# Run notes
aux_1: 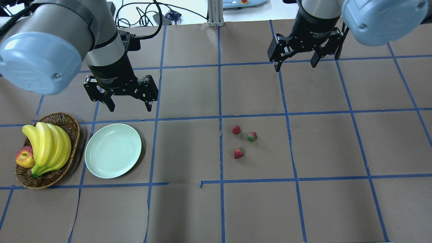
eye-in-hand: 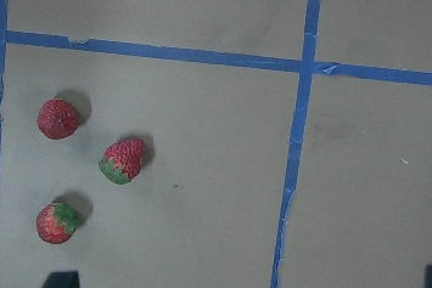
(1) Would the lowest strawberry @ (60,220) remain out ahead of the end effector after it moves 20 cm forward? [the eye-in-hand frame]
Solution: Yep
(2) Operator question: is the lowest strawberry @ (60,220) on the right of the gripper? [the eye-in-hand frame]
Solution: Nope
